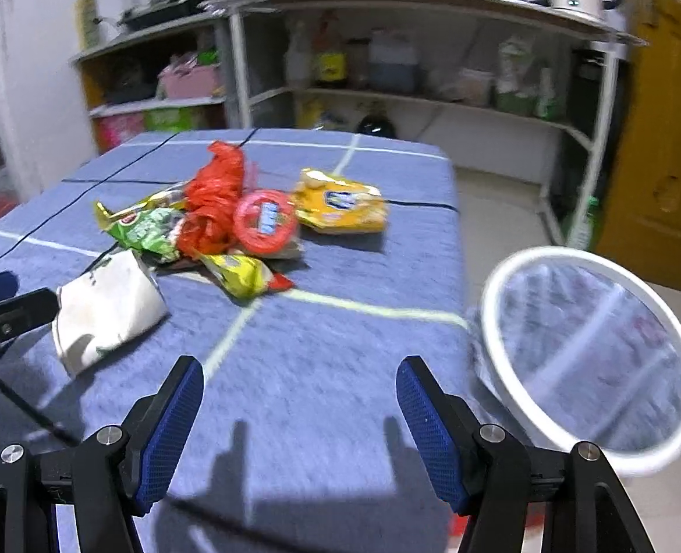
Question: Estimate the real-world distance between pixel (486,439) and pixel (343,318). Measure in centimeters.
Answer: About 16.0 centimeters.

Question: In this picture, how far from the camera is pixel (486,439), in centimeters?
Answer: Depth: 7.5 centimeters.

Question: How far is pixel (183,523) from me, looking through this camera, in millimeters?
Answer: About 121 millimeters.

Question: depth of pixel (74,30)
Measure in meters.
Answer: About 0.812 meters from the camera.

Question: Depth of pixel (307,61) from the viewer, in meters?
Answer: It's about 1.058 meters away.

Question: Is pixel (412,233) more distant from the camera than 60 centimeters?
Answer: No

